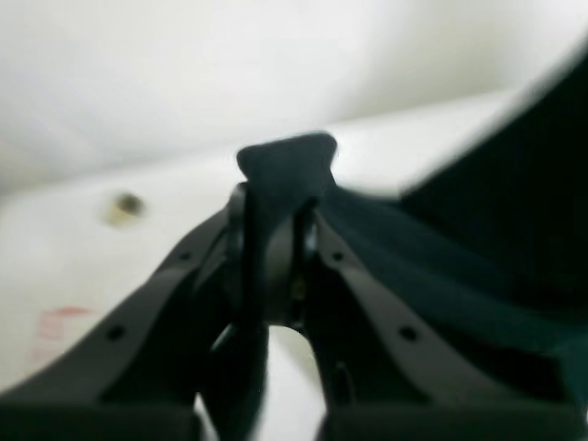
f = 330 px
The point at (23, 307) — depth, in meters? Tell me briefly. Roughly 0.433 m from the viewpoint.
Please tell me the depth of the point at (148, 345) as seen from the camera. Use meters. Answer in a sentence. I'd estimate 0.059 m.
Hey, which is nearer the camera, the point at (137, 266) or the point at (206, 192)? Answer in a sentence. The nearer one is the point at (137, 266).
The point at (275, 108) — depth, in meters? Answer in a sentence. I'd say 0.496 m.
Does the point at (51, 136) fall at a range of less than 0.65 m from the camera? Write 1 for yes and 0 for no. 1
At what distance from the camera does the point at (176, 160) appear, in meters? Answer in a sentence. I'd estimate 0.537 m.
